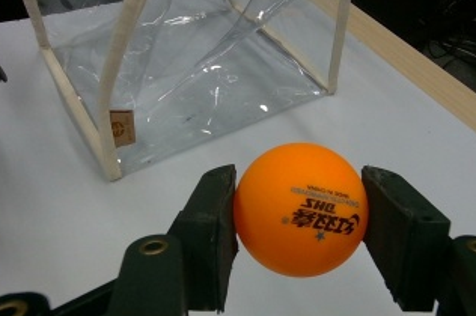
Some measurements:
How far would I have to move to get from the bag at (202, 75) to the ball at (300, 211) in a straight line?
327 millimetres
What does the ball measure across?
32 millimetres
